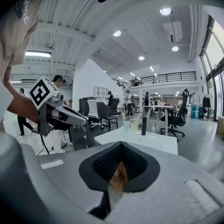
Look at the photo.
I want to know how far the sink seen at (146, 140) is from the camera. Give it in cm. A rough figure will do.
Roughly 47 centimetres.

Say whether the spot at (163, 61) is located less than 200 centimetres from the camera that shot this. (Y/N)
N.

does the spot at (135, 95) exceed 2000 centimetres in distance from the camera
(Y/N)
N.

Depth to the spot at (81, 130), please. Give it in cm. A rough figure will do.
Roughly 157 centimetres.

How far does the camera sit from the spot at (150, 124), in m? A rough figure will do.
Roughly 2.34 metres.

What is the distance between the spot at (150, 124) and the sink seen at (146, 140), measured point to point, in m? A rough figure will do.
Roughly 2.25 metres.

